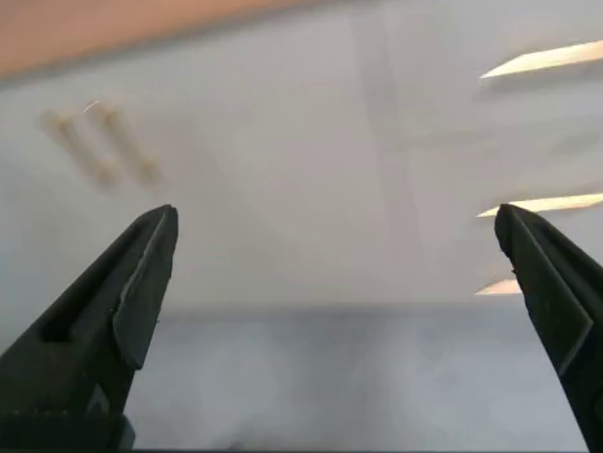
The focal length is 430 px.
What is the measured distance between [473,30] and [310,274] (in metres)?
0.535

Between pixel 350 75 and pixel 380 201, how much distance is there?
0.223 m

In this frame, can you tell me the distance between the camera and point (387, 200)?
0.657 metres

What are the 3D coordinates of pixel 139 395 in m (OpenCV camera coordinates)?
(-0.411, 0.428, 1.078)

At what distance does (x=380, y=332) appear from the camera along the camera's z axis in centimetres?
100.5

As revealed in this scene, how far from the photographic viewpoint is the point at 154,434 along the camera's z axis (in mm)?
1010

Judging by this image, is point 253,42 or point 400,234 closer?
point 253,42

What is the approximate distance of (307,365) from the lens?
3.318 ft

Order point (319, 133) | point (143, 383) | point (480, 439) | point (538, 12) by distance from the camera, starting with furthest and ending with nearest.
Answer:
point (143, 383)
point (480, 439)
point (319, 133)
point (538, 12)

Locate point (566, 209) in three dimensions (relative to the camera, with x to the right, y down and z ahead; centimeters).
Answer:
(39.6, -2.5, 62.5)

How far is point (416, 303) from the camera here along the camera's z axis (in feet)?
2.886

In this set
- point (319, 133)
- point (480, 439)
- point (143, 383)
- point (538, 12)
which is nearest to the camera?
point (538, 12)

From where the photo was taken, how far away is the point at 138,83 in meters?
0.547

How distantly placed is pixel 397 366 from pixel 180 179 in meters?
0.626

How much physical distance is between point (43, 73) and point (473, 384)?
936 mm

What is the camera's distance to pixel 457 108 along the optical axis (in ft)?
1.694

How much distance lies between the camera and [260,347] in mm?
1075

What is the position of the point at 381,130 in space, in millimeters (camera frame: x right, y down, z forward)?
(106, -126, 555)

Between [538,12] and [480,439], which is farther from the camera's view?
[480,439]

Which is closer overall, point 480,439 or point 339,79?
point 339,79

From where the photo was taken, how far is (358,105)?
53.2 cm

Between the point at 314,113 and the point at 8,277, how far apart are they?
0.809 meters

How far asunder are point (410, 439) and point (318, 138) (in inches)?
25.39
